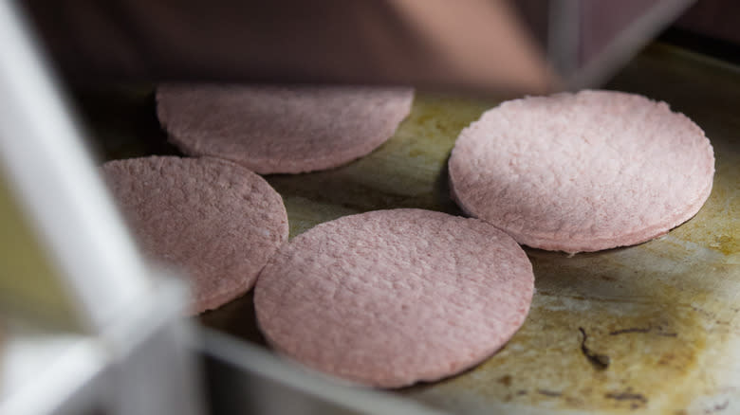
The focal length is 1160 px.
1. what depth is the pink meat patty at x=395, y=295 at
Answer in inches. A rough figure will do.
18 in
